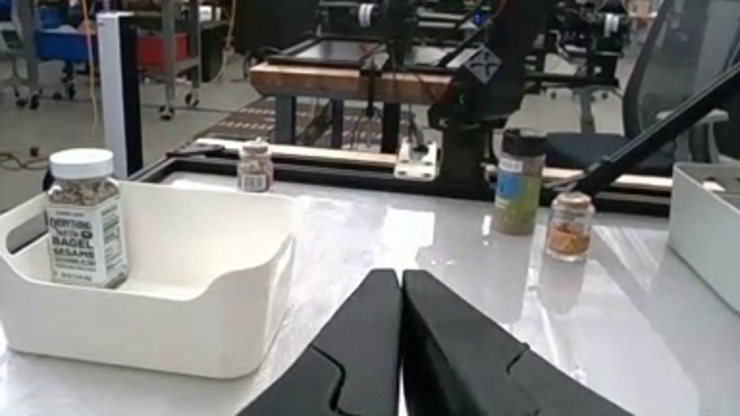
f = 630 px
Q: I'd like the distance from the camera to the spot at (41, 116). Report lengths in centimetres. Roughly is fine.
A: 438 cm
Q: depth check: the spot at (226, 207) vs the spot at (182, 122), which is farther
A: the spot at (182, 122)
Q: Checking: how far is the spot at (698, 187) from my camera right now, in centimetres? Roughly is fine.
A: 57 cm
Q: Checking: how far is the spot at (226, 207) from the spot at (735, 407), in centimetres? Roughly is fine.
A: 37 cm
